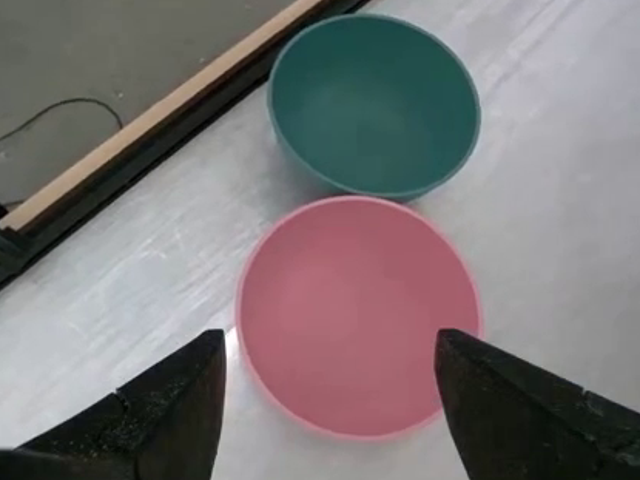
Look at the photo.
> Work out how far the pink bowl @ (357,315) is from the camera's viewpoint. Give it in m. Roughly is fine. Answer in a sentence.
Along the camera's viewing axis, the pink bowl @ (357,315) is 0.36 metres out.
> How much do the fingers need to go left or right to get in line with the teal bowl @ (377,104)? Give it in m. Roughly is fine. Answer in a sentence.
Centering the tool tip on the teal bowl @ (377,104) calls for a sideways translation of 0.06 metres to the right.
> Does aligning the hand with the pink bowl @ (357,315) involve moving right? (yes/no)
yes
> how much further forward from the jaw tips to the teal bowl @ (377,104)
Give it in m. Roughly is fine. Answer in a sentence.
In the pointing direction, the distance still to close between the jaws and the teal bowl @ (377,104) is 0.33 metres.
